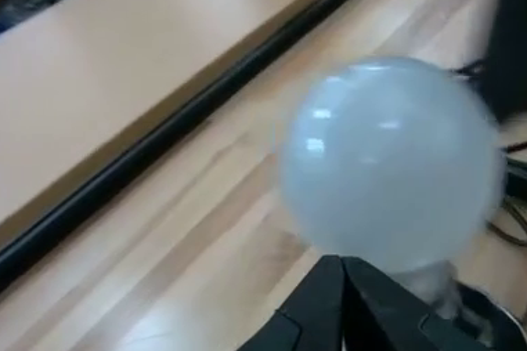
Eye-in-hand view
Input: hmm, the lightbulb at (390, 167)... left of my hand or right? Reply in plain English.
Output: To grasp the lightbulb at (390, 167), the jaws have to slide right.
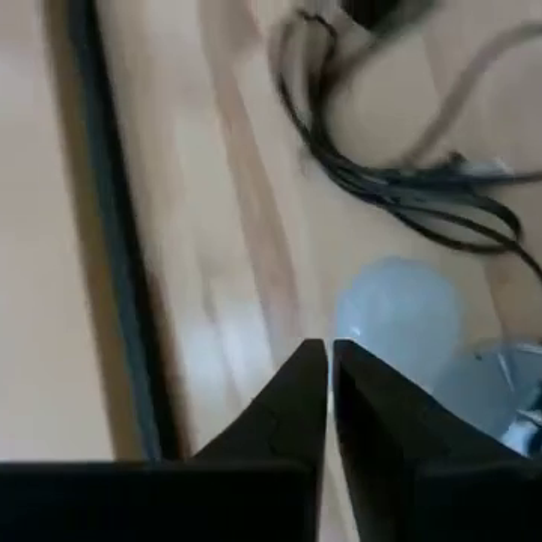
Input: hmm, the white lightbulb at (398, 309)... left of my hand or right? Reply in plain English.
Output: To grasp the white lightbulb at (398, 309), the jaws have to slide right.
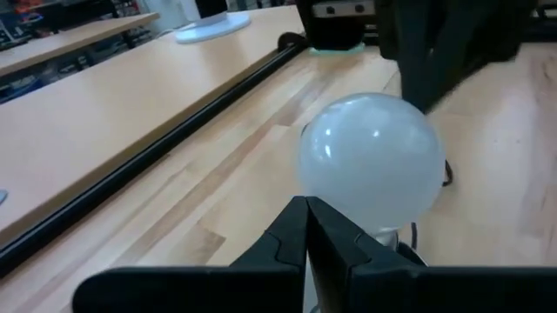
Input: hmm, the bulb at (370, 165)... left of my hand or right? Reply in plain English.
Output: To grasp the bulb at (370, 165), the jaws have to slide right.
